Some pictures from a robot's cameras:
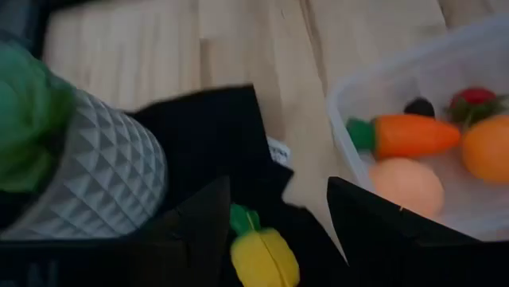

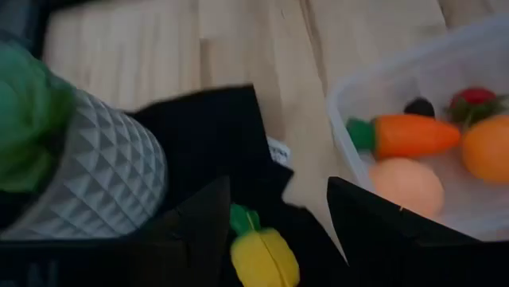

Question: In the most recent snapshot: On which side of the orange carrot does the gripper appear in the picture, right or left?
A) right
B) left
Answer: B

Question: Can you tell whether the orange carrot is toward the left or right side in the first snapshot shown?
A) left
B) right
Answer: B

